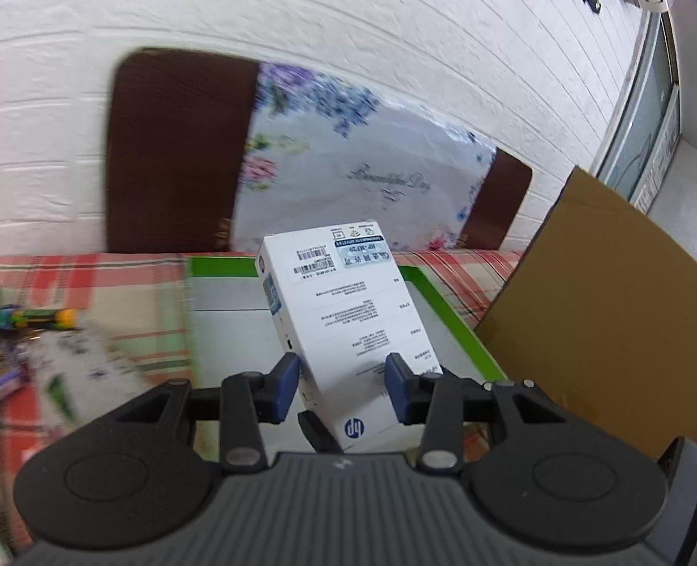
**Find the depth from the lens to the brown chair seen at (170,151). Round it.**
Depth: 31 cm.

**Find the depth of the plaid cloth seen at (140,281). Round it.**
Depth: 32 cm.

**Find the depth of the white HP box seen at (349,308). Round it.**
Depth: 15 cm.

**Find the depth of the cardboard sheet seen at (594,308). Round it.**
Depth: 24 cm.

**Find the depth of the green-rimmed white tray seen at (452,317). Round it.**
Depth: 36 cm.

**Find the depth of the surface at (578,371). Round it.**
Depth: 25 cm.

